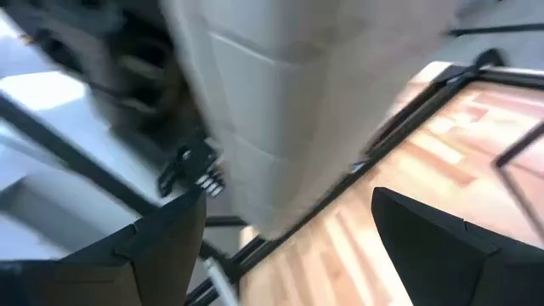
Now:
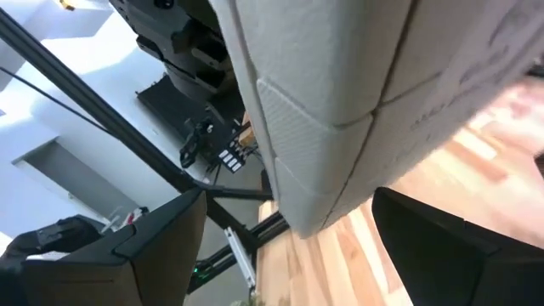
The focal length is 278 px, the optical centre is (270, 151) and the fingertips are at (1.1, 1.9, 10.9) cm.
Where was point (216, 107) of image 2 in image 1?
[154, 138]
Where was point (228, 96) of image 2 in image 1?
[170, 118]
